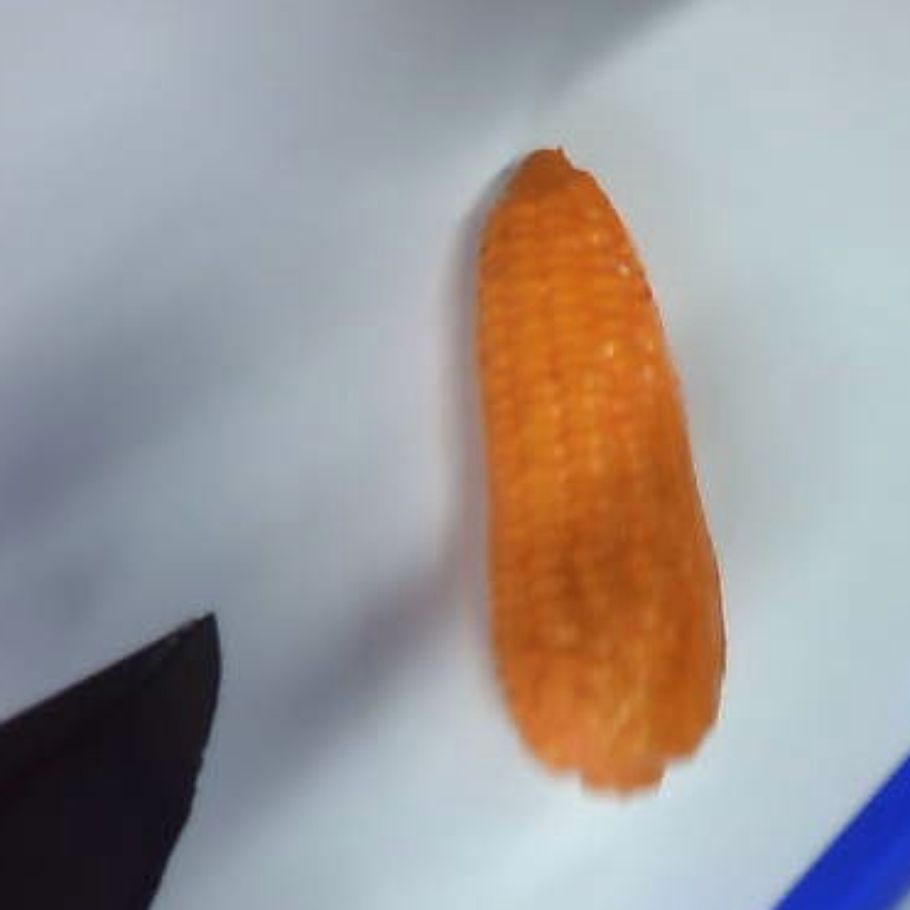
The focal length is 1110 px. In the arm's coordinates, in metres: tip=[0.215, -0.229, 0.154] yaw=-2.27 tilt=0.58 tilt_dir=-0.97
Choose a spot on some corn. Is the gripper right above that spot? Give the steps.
Corn: pixel (609, 643)
Spot straight below the gripper: (518, 651)
Error right in the picture ~ 0.017 m
Error up in the picture ~ 0.001 m
Picture right, in the arm's axes = (cos(yaw), sin(yaw)) = (cos(-2.27), sin(-2.27)) = (-0.644, -0.765)
Picture up, in the arm's axes = (-sin(yaw), cos(yaw)) = (0.765, -0.644)
Move = error right * picture right + error up * picture up = 0.017 * (-0.644, -0.765) + 0.001 * (0.765, -0.644) = (-0.010, -0.014) m
New position = tip + move = (0.215, -0.229) + (-0.010, -0.014) = (0.205, -0.243) m
Distance to move = sqrt((-0.010)**2 + (-0.014)**2) = 0.017 m
Lined up (within 0.02 m)? 0.017 < 0.02, so yes
